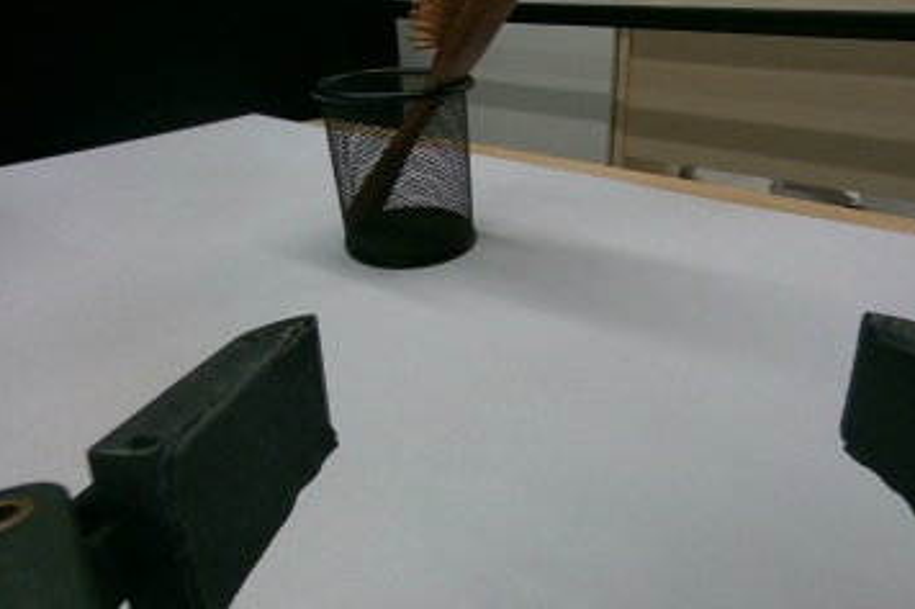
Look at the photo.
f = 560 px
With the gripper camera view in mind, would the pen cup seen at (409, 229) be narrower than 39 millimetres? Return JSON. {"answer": false}
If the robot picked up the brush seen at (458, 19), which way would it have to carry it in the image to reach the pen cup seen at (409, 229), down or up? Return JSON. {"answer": "down"}
